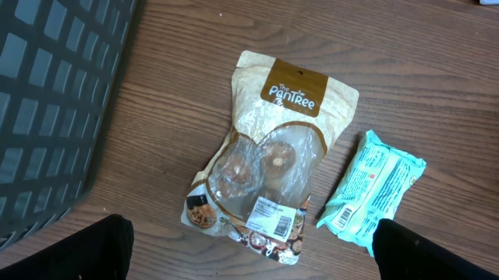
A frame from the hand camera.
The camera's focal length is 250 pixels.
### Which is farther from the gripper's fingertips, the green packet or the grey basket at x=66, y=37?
green packet

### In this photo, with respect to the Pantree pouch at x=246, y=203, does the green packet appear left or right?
right

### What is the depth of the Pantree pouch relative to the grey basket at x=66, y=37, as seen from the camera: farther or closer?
farther

